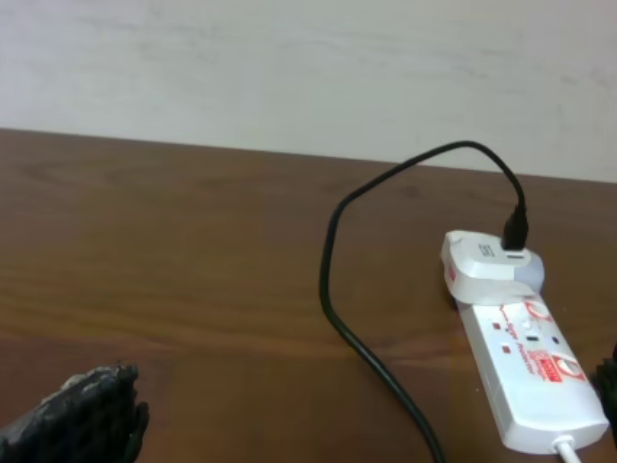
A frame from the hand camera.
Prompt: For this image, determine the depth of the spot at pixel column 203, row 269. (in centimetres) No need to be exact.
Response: 40 centimeters from the camera.

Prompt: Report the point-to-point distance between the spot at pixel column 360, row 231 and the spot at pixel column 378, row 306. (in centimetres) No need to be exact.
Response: They're about 11 centimeters apart.

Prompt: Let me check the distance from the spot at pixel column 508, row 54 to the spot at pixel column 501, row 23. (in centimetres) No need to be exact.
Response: About 4 centimeters, straight-line.

